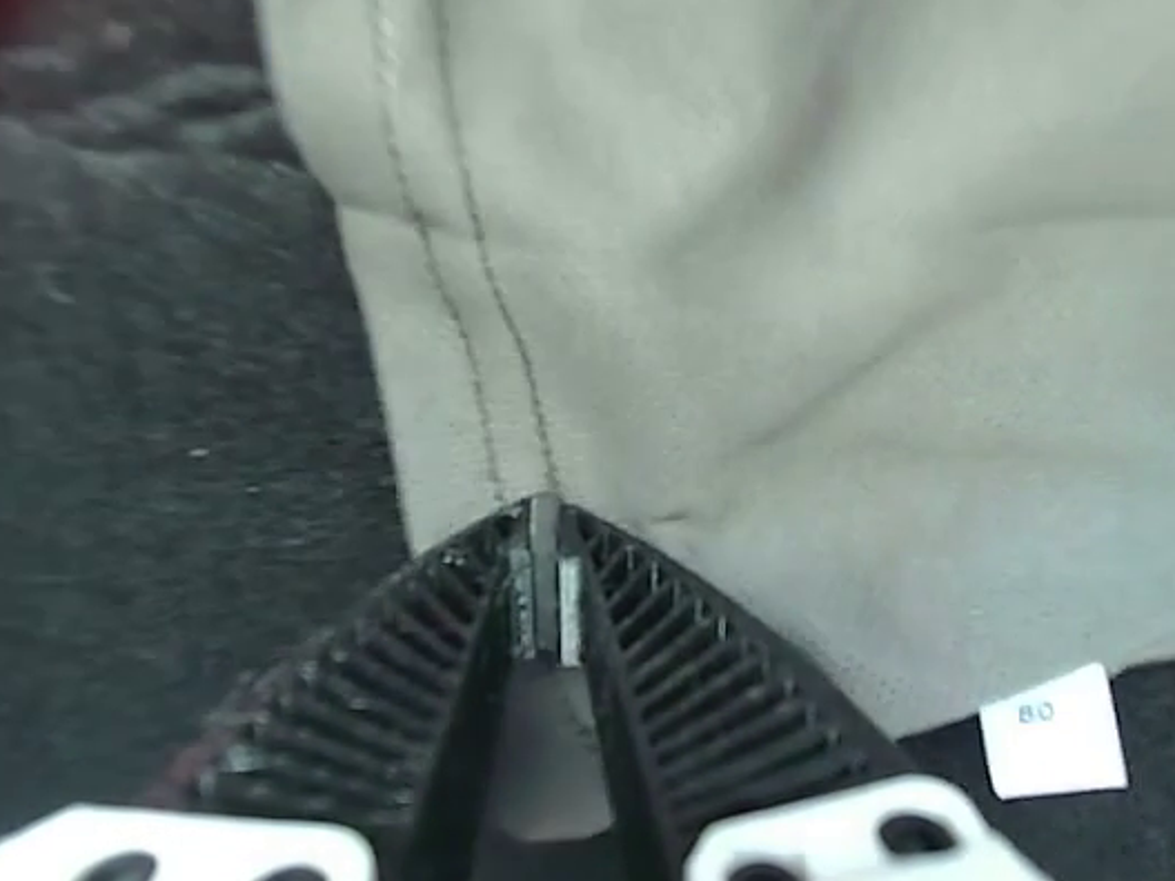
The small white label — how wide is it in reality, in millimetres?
21 mm
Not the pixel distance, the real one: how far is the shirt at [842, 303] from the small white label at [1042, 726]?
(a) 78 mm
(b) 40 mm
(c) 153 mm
a
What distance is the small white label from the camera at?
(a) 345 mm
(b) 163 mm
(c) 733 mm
b
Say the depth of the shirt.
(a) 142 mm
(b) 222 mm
a
